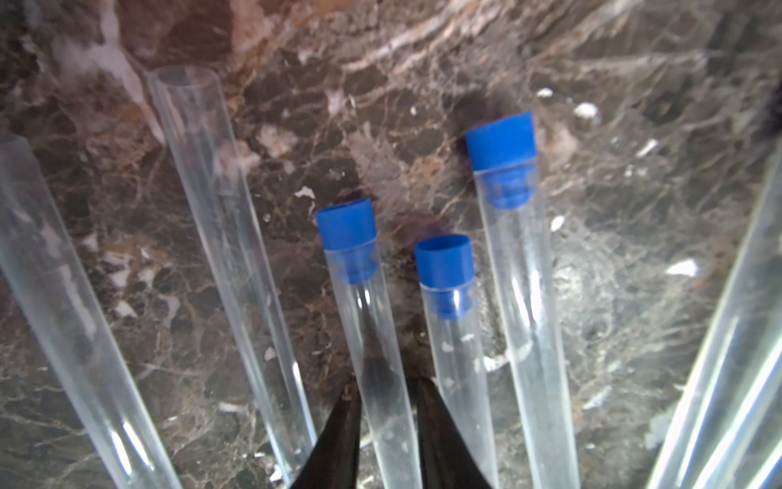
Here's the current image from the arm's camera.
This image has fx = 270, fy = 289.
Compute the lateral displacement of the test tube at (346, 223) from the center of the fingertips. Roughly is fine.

1cm to the left

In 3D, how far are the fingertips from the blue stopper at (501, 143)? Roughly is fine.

around 8cm

